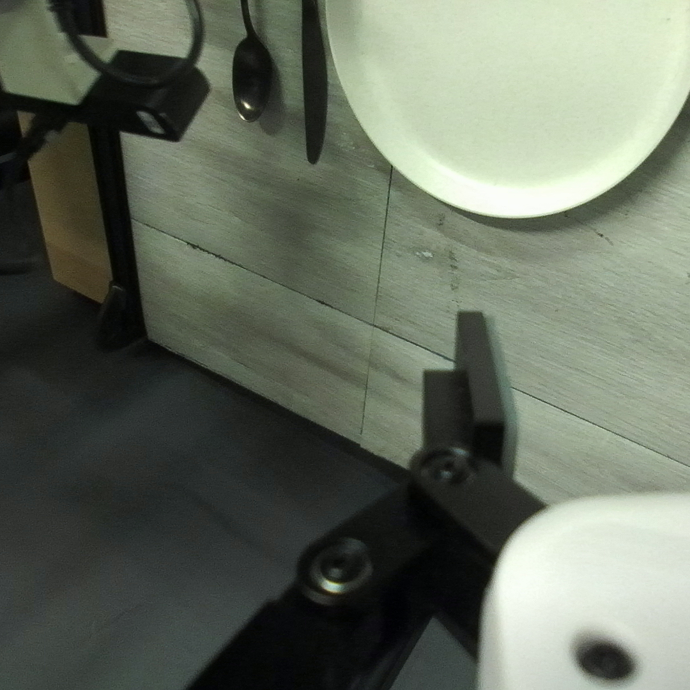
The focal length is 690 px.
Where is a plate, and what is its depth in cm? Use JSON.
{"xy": [529, 91], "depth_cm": 46.0}
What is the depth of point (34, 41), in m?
0.375
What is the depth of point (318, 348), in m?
0.703
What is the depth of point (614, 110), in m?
0.439
